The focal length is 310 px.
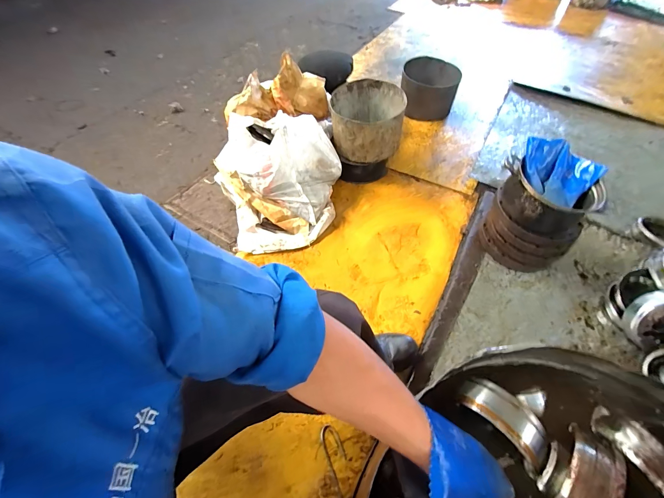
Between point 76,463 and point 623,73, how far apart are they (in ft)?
8.723

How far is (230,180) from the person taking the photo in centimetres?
116.3

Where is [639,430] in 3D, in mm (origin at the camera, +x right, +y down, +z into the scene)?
(428, 253, 427)

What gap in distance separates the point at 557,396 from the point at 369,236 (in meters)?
0.754

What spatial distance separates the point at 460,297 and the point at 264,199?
0.738 m

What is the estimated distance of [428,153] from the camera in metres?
1.427

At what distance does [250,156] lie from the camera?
108.3cm

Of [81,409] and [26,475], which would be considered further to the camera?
[81,409]

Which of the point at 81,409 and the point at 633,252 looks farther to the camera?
the point at 633,252

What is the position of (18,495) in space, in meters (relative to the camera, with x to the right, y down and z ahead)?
(-0.166, 0.131, 0.163)

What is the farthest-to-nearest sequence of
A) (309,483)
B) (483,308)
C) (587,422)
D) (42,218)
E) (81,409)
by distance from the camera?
(483,308), (309,483), (587,422), (81,409), (42,218)

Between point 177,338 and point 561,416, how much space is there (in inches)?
22.50

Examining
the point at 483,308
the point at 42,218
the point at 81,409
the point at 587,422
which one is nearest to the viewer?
the point at 42,218

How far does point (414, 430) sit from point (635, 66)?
2573mm

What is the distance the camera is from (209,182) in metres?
1.327

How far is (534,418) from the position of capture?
0.461 m

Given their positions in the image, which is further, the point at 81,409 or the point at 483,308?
the point at 483,308

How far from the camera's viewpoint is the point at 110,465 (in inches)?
8.21

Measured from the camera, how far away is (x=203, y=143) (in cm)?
149.2

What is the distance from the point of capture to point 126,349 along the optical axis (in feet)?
0.617

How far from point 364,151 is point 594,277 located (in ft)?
2.916

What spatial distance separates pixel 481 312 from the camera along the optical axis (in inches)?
36.48

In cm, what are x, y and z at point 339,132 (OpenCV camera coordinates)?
(2.9, -45.1, 118.5)
